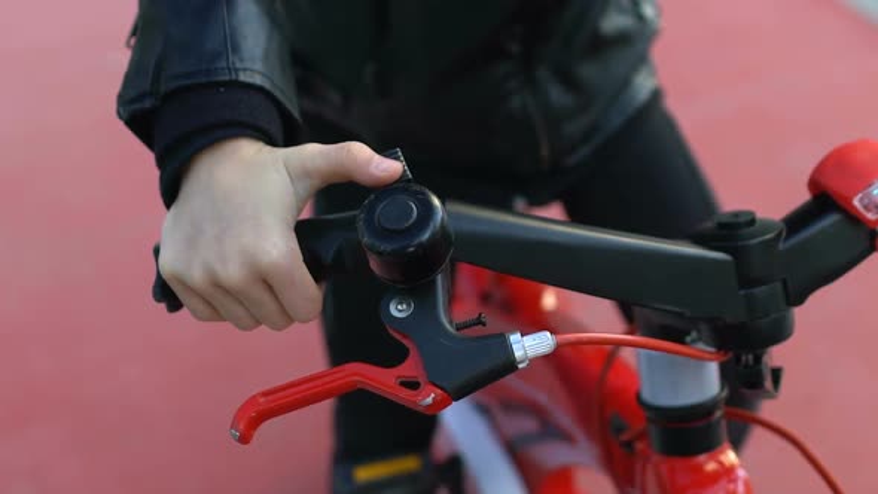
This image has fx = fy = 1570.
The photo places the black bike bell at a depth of 584 millimeters.
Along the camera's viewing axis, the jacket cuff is 681 millimeters out.
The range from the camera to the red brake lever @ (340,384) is 602 millimeters.
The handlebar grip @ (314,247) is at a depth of 637 millimeters.
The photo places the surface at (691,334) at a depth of 677 millimeters.
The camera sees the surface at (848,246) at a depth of 669 millimeters.
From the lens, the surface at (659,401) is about 732 millimeters away.
